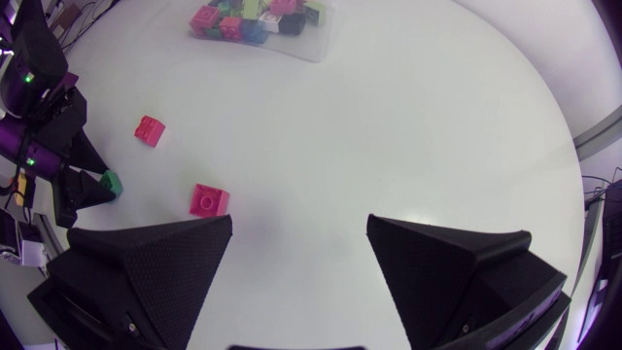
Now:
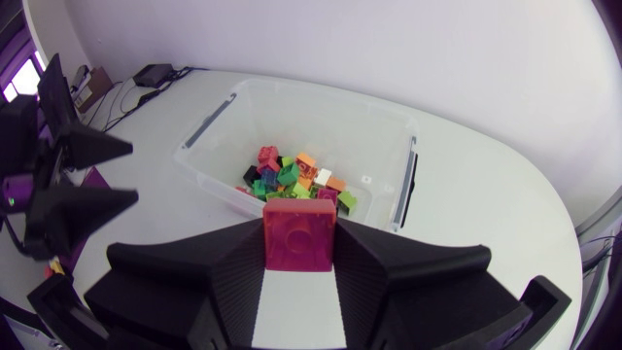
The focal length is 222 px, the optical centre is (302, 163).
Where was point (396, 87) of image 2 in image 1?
out of view
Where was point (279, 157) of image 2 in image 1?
out of view
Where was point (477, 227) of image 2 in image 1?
[470, 68]
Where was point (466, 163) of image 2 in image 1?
[450, 19]
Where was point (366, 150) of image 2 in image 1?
out of view
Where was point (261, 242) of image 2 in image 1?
on the gripper
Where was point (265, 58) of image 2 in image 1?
out of view
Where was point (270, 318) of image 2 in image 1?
[220, 132]
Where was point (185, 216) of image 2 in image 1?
[143, 58]
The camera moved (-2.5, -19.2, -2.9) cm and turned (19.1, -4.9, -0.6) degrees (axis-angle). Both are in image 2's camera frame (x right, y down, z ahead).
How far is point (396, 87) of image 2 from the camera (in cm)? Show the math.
Same point in image 1: out of view, so can't triangulate
Depth by eye ≈ 51.7 cm
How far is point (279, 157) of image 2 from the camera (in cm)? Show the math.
Same point in image 1: out of view, so can't triangulate
Depth by eye ≈ 42.9 cm
